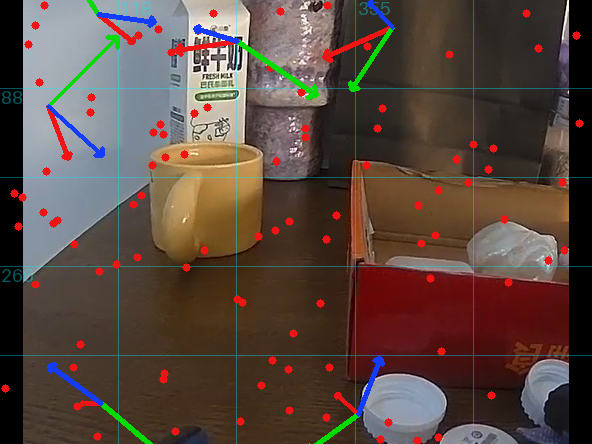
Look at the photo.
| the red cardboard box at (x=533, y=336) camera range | 26.1 centimetres |
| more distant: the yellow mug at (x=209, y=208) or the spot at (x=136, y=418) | the yellow mug at (x=209, y=208) |
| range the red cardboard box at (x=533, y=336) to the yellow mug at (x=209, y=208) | 25.9 centimetres |
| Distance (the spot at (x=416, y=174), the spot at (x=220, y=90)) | 25.1 centimetres |
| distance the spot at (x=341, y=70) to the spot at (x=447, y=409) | 45.7 centimetres |
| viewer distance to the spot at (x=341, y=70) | 62.5 centimetres |
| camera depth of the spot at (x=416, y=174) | 47.0 centimetres |
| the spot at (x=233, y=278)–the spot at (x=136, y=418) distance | 16.6 centimetres |
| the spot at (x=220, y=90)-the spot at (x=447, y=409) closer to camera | the spot at (x=447, y=409) |
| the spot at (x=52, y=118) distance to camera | 81.1 centimetres |
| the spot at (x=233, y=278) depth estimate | 40.5 centimetres |
